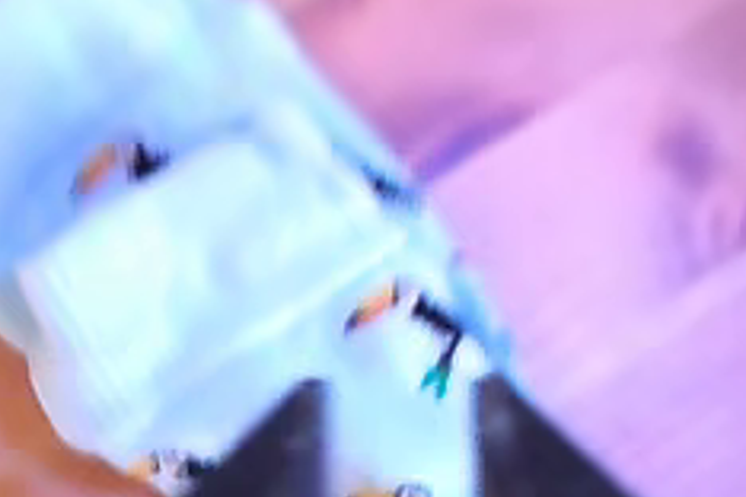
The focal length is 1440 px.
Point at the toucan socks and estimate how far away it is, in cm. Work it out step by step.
Pixel: (237, 348)
Opposite edges: (151, 482), (457, 258)
Size in pixels = sqrt((457 - 151)**2 + (482 - 258)**2) = 379 px
Actual size ~ 7.4 cm
Distance = focal length * actual size / size in pixels = 1440 * 7.4 / 379 = 28.1 cm
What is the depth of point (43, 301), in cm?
27.0
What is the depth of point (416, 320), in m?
0.28
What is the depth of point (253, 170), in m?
0.28
